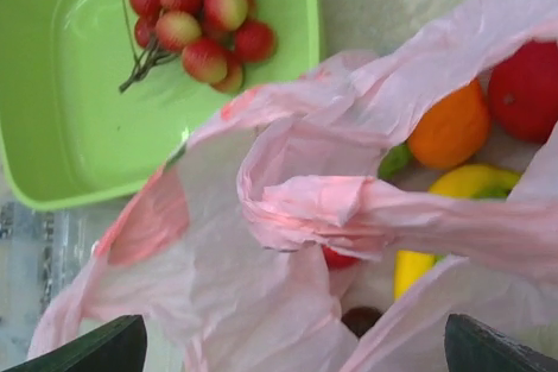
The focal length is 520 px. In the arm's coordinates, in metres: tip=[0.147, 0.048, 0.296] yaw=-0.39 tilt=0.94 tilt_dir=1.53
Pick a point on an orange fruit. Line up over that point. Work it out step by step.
Orange fruit: at (449, 128)
Spot straight below the gripper: (451, 286)
Error right in the picture: about 0.012 m
Error up in the picture: about 0.109 m
Picture right, in the arm's axes = (cos(yaw), sin(yaw)) = (cos(-0.39), sin(-0.39)) = (0.925, -0.380)
Picture up, in the arm's axes = (-sin(yaw), cos(yaw)) = (0.380, 0.925)
Move = error right * picture right + error up * picture up = 0.012 * (0.925, -0.380) + 0.109 * (0.380, 0.925) = (0.053, 0.096) m
Goal = tip + move = (0.147, 0.048) + (0.053, 0.096) = (0.200, 0.144) m
Distance to move = sqrt(0.053^2 + 0.096^2) = 0.110 m
Lined up to begin with (within 0.02 m)? 0.110 >= 0.02, so no
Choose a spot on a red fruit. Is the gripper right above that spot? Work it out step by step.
Red fruit: at (531, 89)
Spot straight below the gripper: (451, 286)
Error right in the picture: about 0.062 m
Error up in the picture: about 0.127 m
Picture right, in the arm's axes = (cos(yaw), sin(yaw)) = (cos(-0.39), sin(-0.39)) = (0.925, -0.380)
Picture up, in the arm's axes = (-sin(yaw), cos(yaw)) = (0.380, 0.925)
Move = error right * picture right + error up * picture up = 0.062 * (0.925, -0.380) + 0.127 * (0.380, 0.925) = (0.106, 0.094) m
Goal = tip + move = (0.147, 0.048) + (0.106, 0.094) = (0.253, 0.142) m
Distance to move = sqrt(0.106^2 + 0.094^2) = 0.142 m
Lined up (within 0.02 m)? 0.142 >= 0.02, so no
